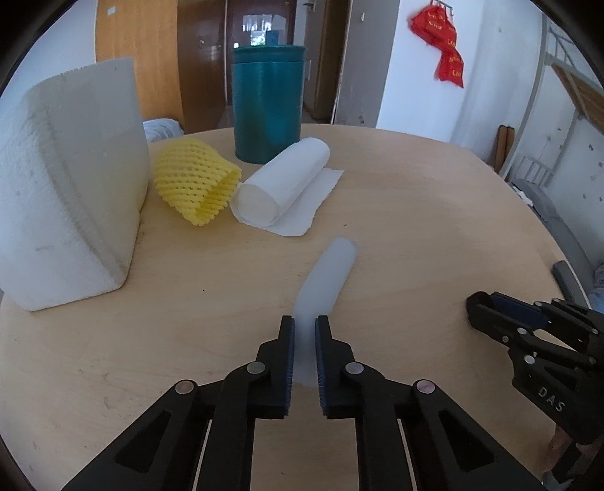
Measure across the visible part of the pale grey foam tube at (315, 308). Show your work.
Actual size ≈ 2.2 cm
Edge pixels: (295, 303), (330, 313)
Apparent size = √((330 − 295)² + (313 − 303)²) = 36 px
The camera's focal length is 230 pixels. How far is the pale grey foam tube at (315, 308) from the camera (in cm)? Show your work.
Distance = focal length × actual size / apparent size = 230 × 2.2 / 36 = 14.1 cm
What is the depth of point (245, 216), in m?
0.18
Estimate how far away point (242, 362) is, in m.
0.12
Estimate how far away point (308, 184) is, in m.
0.21
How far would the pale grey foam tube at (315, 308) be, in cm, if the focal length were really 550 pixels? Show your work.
Distance = focal length × actual size / apparent size = 550 × 2.2 / 36 = 33.6 cm
